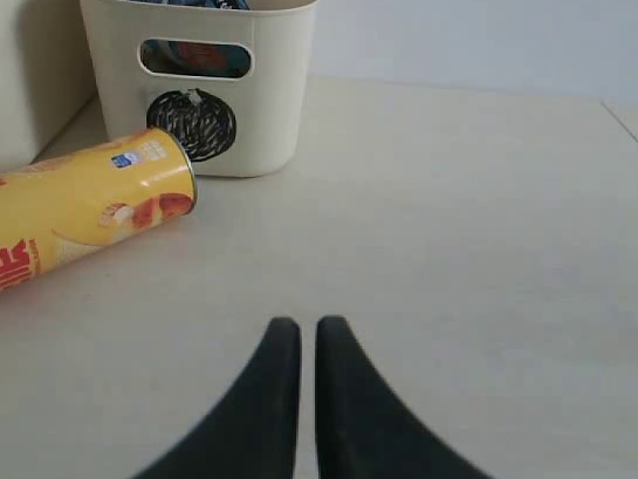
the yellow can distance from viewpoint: 345 mm
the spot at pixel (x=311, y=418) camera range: 114 mm
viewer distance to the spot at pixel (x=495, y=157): 544 mm
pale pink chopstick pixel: No pale pink chopstick in view
